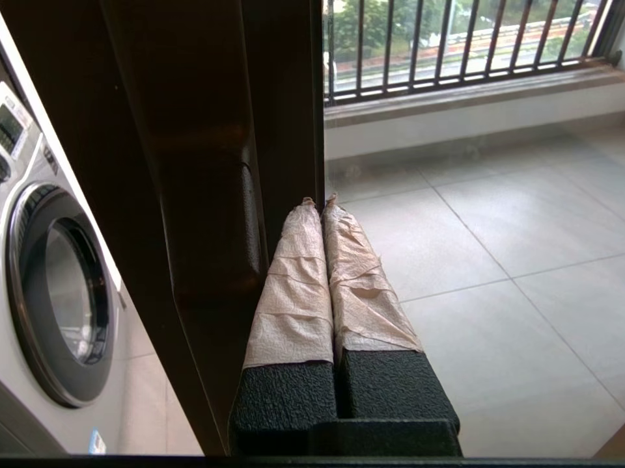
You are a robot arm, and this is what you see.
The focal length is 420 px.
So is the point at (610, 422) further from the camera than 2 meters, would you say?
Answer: no
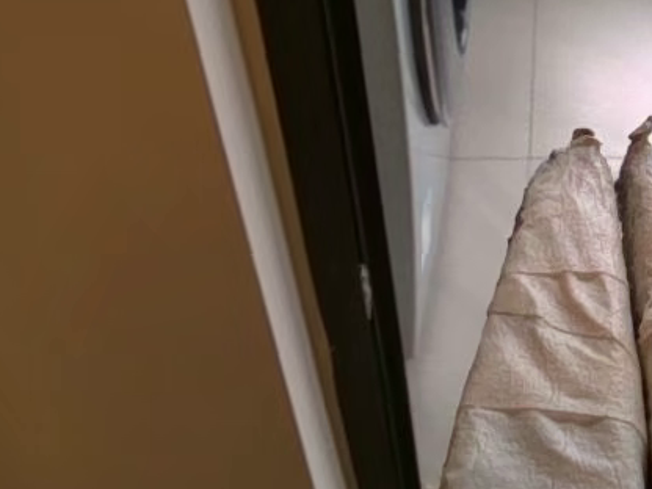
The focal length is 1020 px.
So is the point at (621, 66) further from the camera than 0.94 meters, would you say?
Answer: yes
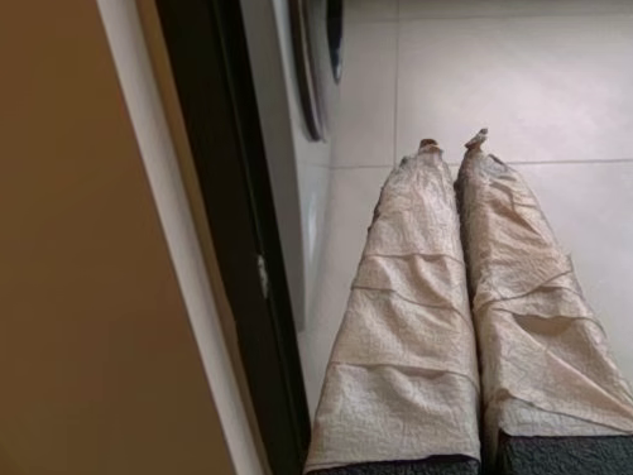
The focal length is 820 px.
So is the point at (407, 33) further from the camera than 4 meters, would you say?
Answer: no
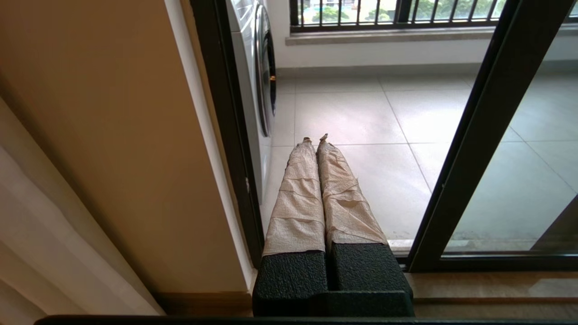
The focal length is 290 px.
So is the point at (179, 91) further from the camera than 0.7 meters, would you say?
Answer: no
